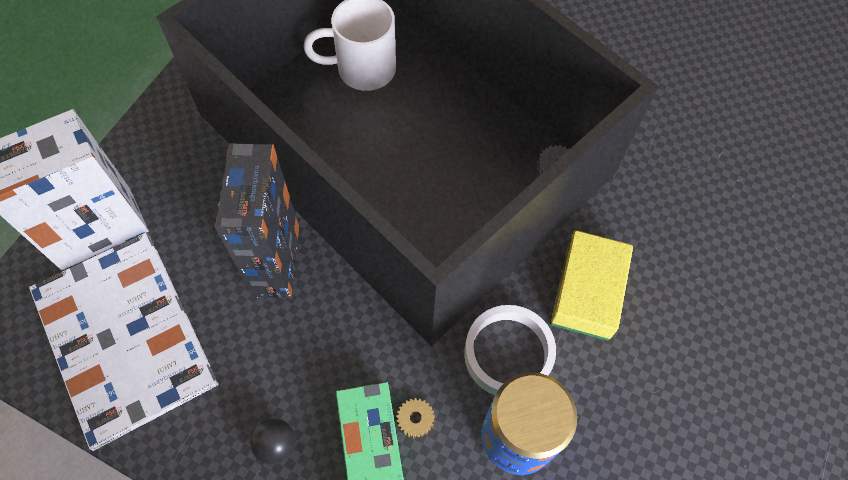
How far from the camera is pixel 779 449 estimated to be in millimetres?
724

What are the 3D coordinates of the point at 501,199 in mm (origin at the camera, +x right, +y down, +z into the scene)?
(89, -46, 836)

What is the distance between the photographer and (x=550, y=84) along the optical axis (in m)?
0.812

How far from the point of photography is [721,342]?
770mm

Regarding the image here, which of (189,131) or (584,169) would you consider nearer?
(584,169)

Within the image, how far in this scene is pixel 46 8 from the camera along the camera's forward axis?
173.1cm

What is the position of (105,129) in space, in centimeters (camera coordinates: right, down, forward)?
(-69.4, -24.1, 158.9)

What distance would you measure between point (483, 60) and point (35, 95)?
1.199 m

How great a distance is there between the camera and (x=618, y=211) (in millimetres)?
835

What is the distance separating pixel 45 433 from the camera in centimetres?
131.2

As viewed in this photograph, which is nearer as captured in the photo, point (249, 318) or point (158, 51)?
point (249, 318)

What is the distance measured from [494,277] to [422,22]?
37.0cm

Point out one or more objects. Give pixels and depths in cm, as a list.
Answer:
- mug [360, 57]: 84.2 cm

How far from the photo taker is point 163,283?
2.552 feet

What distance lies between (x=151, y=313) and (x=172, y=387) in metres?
0.085

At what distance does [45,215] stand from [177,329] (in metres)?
0.168

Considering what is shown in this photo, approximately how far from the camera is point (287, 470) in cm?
70.8

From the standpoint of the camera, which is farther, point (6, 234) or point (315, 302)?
point (6, 234)
